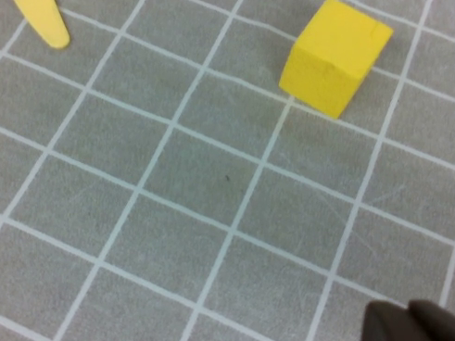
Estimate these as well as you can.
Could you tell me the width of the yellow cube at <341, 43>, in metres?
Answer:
0.035 m
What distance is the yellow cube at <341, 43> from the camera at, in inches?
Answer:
10.3 in
